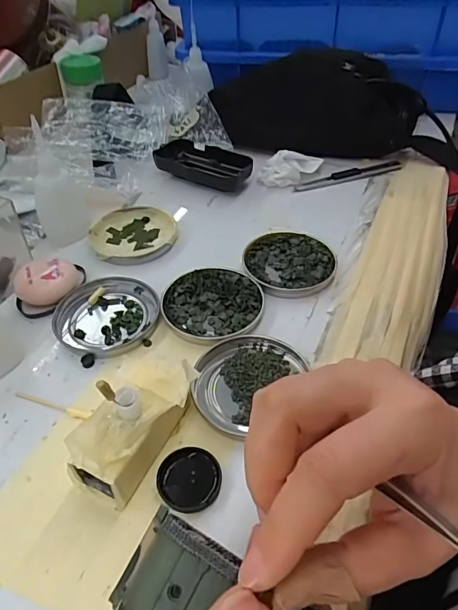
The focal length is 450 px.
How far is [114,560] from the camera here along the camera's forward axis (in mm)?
232

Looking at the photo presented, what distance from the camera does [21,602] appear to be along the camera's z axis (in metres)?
0.220

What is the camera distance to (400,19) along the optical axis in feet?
1.809

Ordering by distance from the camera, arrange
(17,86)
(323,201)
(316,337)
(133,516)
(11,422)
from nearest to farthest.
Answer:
(133,516) → (11,422) → (316,337) → (323,201) → (17,86)

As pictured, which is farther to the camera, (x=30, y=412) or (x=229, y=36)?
(x=229, y=36)

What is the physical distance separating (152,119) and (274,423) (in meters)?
0.489

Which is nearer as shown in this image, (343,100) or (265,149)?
(343,100)

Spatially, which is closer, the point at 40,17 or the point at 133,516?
the point at 133,516

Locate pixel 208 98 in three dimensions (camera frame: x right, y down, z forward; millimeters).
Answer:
(-25, -252, 553)

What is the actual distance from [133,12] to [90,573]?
0.780 m

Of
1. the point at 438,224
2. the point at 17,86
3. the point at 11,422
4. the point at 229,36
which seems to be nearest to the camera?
the point at 11,422

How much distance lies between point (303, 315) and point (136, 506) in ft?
0.600

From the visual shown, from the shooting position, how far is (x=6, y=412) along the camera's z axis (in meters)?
0.297

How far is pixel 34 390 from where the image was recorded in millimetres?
308

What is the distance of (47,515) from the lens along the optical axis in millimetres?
249

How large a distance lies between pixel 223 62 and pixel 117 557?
1.991ft

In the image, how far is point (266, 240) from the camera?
0.411 m

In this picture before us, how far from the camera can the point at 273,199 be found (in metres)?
0.476

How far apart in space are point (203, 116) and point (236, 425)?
40.8 centimetres

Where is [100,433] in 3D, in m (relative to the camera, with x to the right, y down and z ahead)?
(-0.070, 0.070, 0.248)

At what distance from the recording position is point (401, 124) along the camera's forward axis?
52.0 centimetres

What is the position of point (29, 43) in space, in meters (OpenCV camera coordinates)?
(-0.248, -0.326, 0.564)

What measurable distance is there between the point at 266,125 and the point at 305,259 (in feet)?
0.682
